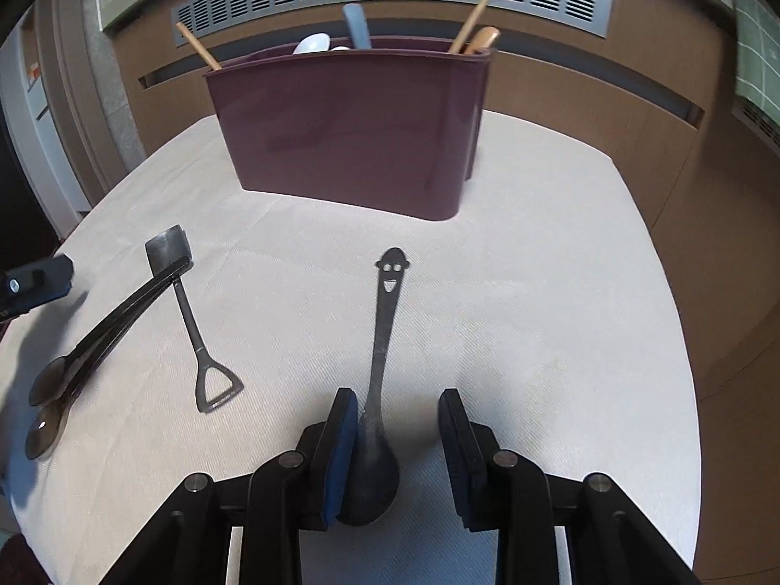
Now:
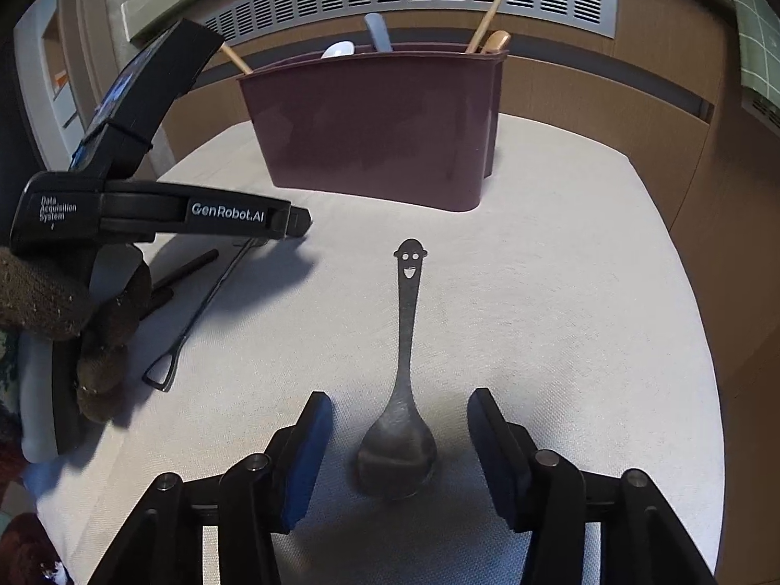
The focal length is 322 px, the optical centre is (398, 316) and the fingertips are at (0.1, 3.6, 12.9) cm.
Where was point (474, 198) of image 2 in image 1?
[453, 206]
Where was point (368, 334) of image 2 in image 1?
[342, 352]
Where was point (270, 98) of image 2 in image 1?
[238, 96]
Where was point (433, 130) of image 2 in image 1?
[412, 136]
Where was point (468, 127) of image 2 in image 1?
[450, 134]
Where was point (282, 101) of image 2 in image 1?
[251, 99]
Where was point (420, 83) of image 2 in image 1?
[400, 86]
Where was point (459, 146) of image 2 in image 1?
[440, 153]
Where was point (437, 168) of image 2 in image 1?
[416, 175]
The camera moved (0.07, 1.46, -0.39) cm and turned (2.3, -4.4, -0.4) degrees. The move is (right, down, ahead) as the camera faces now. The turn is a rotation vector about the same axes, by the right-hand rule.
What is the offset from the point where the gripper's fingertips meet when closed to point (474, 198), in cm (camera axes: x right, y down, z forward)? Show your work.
In image 1: (453, 206)
Lens distortion: too large to triangulate
Estimated depth: about 19.6 cm
Right of the camera: about 4.9 cm
Down from the camera: about -7.7 cm
Offset = (right, down, depth) - fingertips = (4.9, -7.7, 19.6) - (0.1, 3.6, 12.9) = (4.8, -11.3, 6.7) cm
Would closing now pinch that exact spot? no
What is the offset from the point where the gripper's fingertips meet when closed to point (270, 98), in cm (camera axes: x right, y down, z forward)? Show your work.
In image 1: (238, 96)
Lens distortion: large, but it has little effect on this depth
With the camera's turn undone = (238, 96) rotated by (-2.3, 4.4, 0.4) degrees = (273, 120)
Parallax in y = 120 - 98 = 22 px
Pixels from centre = 120 - 316 = -196 px
Depth = (focal length * move down - pixels from centre * move ahead) / parallax = (322 * 1.46 - (-196) * (-0.39)) / 22 = (470.12 - 76.44) / 22 = 393.68 / 22 = 17.9 cm
Right of the camera: about -9.2 cm
Down from the camera: about -15.7 cm
Offset = (right, down, depth) - fingertips = (-9.2, -15.7, 17.9) - (0.1, 3.6, 12.9) = (-9.3, -19.3, 5.0) cm
Would closing now pinch that exact spot? no
